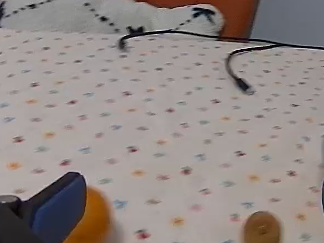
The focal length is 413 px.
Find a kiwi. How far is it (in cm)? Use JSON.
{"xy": [263, 233], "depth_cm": 22.9}
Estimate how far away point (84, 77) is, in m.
0.39
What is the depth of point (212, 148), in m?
0.33
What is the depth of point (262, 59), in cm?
54.1
